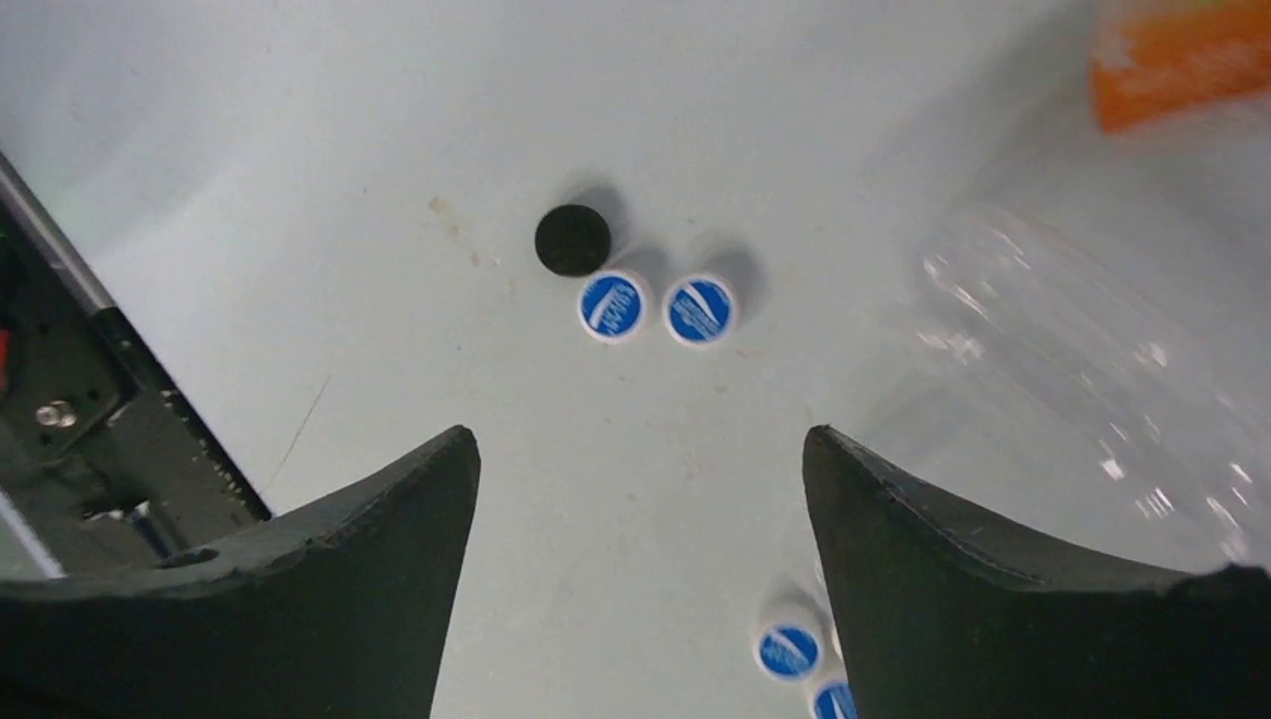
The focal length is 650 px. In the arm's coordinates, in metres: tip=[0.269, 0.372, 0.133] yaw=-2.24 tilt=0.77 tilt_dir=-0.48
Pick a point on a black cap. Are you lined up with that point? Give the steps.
Black cap: at (573, 240)
Where the gripper would land, going straight down: (694, 364)
Gap right in the image: about -0.048 m
Gap up in the image: about 0.051 m
Image right, in the arm's axes = (cos(yaw), sin(yaw)) = (cos(-2.24), sin(-2.24)) = (-0.620, -0.784)
Image up, in the arm's axes = (-sin(yaw), cos(yaw)) = (0.784, -0.620)
Move = gap right * image right + gap up * image up = -0.048 * (-0.620, -0.784) + 0.051 * (0.784, -0.620) = (0.070, 0.006) m
New position = tip + move = (0.269, 0.372) + (0.070, 0.006) = (0.339, 0.378) m
Distance to move = sqrt(0.070^2 + 0.006^2) = 0.070 m
Lined up (within 0.02 m)? 0.070 >= 0.02, so no
